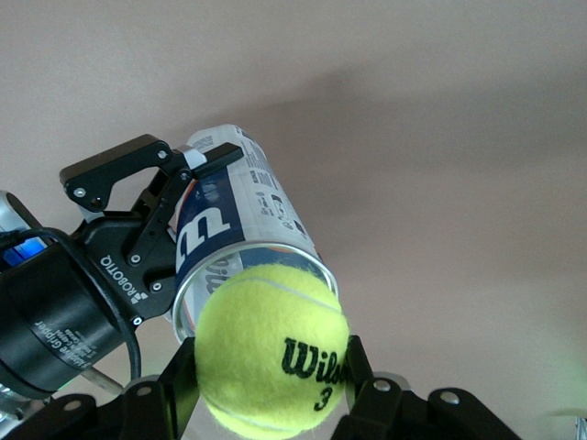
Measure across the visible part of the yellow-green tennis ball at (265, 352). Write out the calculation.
True size ≈ 5.6 cm
Edges: (195, 352), (345, 352)
Size in the image = 345 - 195 = 150 px
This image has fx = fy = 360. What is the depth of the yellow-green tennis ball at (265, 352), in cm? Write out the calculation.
Distance from the camera = focal length × true size / size in the image = 360 × 5.6 / 150 = 13.4 cm
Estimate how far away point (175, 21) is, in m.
0.336
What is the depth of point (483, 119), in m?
0.334
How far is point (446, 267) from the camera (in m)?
0.427
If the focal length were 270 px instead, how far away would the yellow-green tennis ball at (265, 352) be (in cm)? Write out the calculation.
Distance from the camera = focal length × true size / size in the image = 270 × 5.6 / 150 = 10.1 cm
